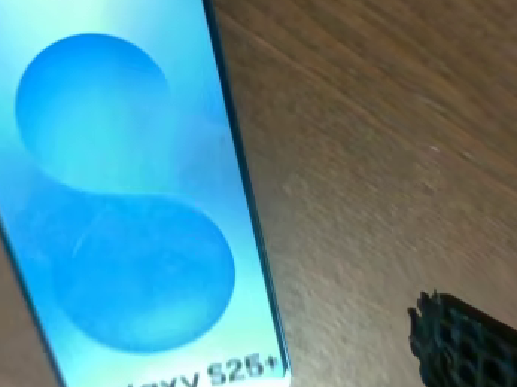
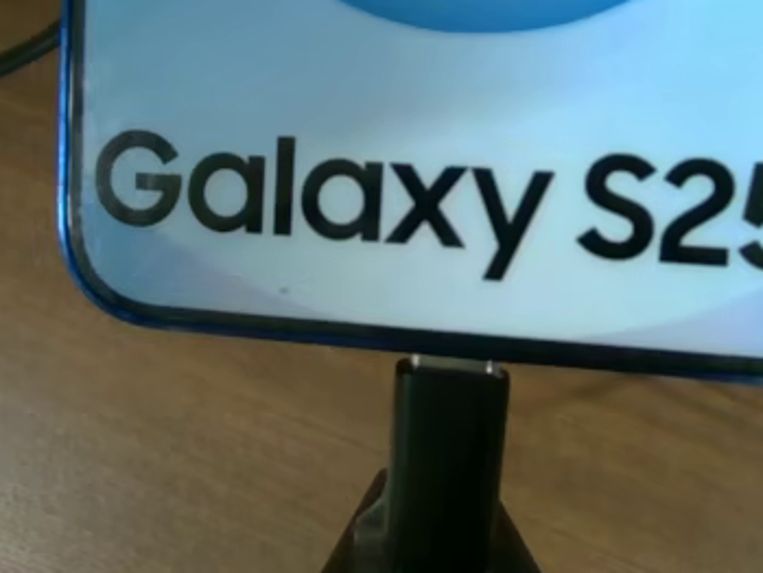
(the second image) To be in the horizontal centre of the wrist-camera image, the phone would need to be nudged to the left.
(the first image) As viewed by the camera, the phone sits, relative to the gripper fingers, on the left.
